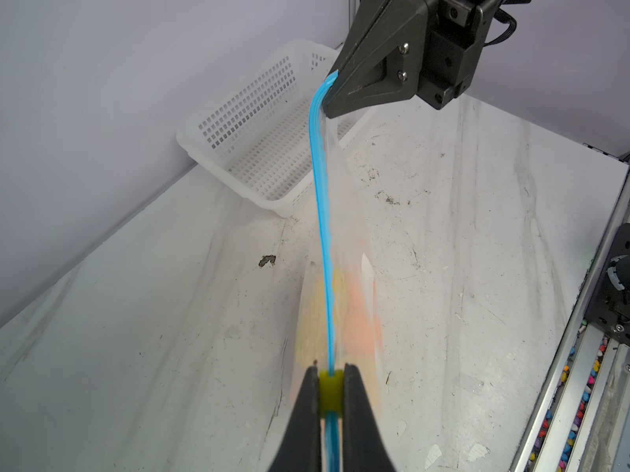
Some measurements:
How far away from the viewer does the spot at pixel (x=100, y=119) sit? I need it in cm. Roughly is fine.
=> 46 centimeters
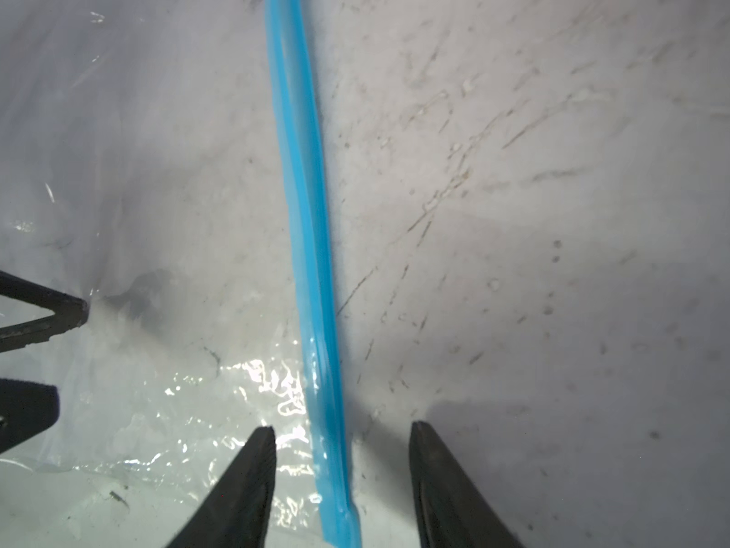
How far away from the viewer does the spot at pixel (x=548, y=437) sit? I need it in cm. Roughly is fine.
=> 9 centimeters
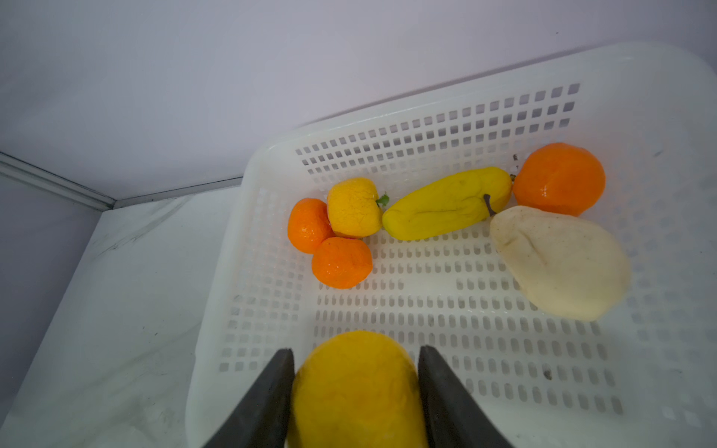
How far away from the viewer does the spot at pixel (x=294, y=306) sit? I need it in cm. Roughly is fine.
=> 28 centimeters
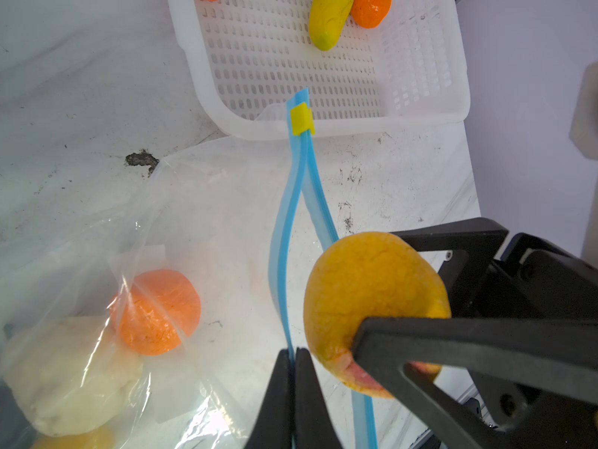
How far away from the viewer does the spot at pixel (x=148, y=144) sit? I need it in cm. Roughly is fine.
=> 24 centimeters
